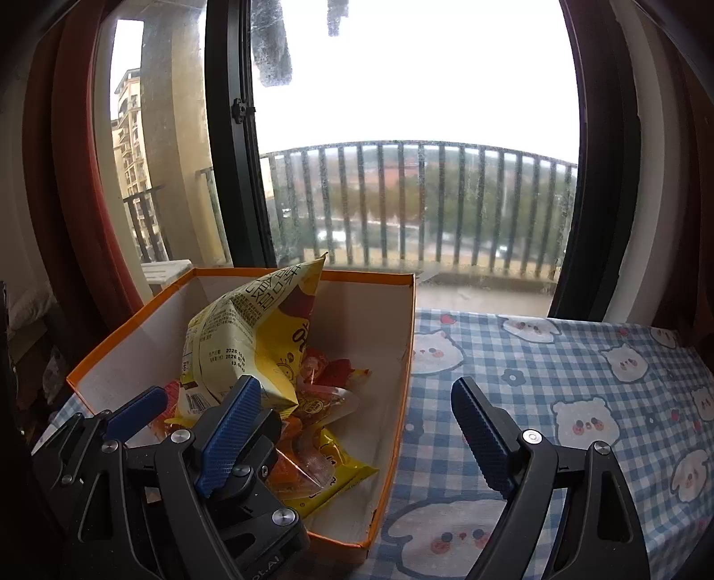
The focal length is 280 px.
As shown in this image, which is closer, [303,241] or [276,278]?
[276,278]

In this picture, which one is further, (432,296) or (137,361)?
(432,296)

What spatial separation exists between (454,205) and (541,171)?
0.213m

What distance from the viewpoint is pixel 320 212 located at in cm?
59.6

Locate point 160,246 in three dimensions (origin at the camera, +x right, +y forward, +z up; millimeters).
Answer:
(-1862, 2101, 568)

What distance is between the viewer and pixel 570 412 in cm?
22.4

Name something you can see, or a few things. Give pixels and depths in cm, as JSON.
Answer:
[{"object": "desk", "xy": [558, 370], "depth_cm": 27.7}]

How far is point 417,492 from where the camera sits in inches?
7.43

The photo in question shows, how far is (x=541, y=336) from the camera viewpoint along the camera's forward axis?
337 millimetres

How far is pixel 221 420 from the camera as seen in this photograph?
7.9 centimetres

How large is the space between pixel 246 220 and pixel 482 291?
573 mm

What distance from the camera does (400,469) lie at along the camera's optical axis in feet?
0.687

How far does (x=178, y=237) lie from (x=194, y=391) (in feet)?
8.422

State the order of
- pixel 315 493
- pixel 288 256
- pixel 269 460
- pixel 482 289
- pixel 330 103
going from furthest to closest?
pixel 288 256 > pixel 482 289 > pixel 330 103 > pixel 315 493 > pixel 269 460

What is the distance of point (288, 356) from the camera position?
0.211 metres

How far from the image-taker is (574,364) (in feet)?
0.920

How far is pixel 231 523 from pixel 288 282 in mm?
173

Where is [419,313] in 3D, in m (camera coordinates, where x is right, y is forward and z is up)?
(0.096, 0.408, -0.011)
